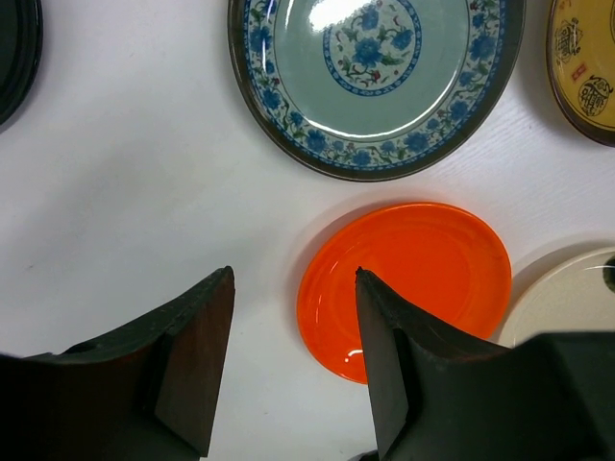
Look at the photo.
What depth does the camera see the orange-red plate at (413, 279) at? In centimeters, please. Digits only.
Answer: 26.6
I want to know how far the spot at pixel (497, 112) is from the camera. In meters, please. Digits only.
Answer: 0.226
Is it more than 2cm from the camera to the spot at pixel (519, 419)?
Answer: Yes.
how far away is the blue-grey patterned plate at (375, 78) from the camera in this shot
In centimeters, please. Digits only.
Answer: 20.8
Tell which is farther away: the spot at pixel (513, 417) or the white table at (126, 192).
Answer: white table at (126, 192)
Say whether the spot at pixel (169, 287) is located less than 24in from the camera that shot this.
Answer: Yes.
